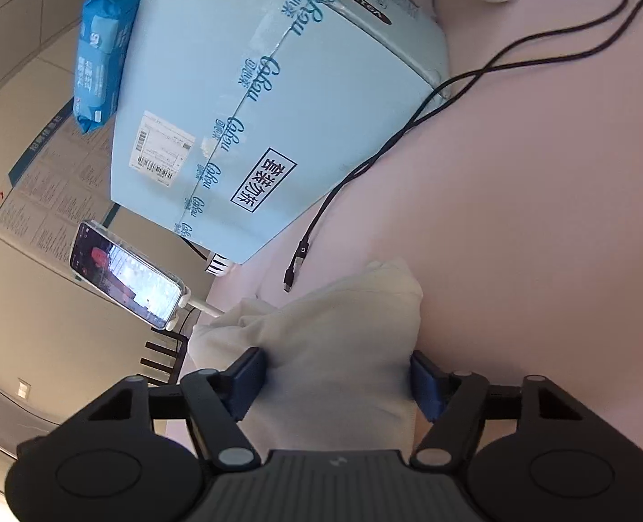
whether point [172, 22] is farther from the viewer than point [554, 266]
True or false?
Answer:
true
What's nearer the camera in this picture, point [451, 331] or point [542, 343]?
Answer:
point [542, 343]
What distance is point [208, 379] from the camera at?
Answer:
~9.3 centimetres
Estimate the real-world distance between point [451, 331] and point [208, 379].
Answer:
~11.5 centimetres
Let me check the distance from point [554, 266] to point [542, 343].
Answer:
~3.4 centimetres
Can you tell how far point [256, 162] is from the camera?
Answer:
~37.6 centimetres
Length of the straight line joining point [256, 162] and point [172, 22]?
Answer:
~19.1 centimetres
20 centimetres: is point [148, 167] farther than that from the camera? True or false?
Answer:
true
